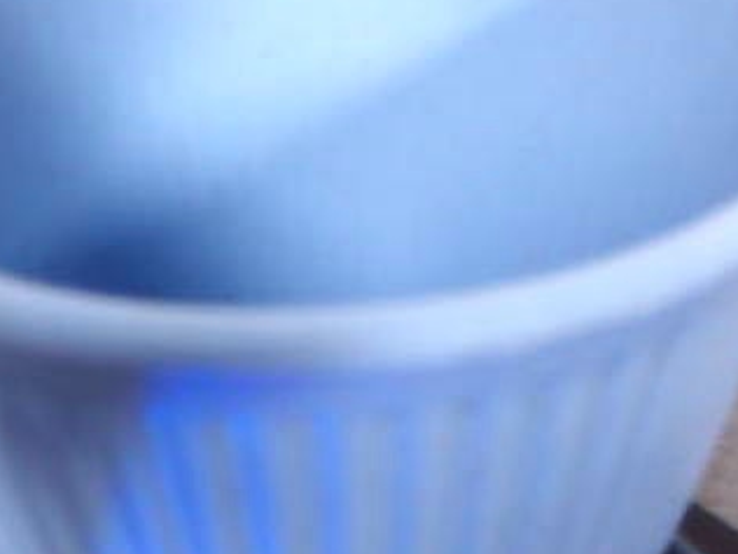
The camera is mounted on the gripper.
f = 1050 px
Question: I want to know how far the surface at (x=351, y=66) is from the surface at (x=218, y=260). In inches, please. Leave out the unit.
Answer: 1

Question: How far is the surface at (x=531, y=255) located from the surface at (x=314, y=241) in inches? Leave out the unit.
Answer: 1

Question: Camera distance of the surface at (x=218, y=260) in inches? Leave out the unit.
Answer: 5

Question: How far does the camera sit from the surface at (x=314, y=241) in inches? Leave out the unit.
Answer: 5

Question: How far off is the surface at (x=143, y=97) from whoever took this picture in inches? Leave out the unit.
Answer: 5

Question: For this image, determine the depth of the surface at (x=372, y=134). In inches, please. Leave out the unit.
Answer: 5

Question: Distance from the surface at (x=372, y=134) to the surface at (x=143, y=97) in inches? Leave out the unit.
Answer: 1

Question: how far away is the surface at (x=351, y=66) from the camera in this shot
In inches, please. Leave out the unit.
Answer: 5

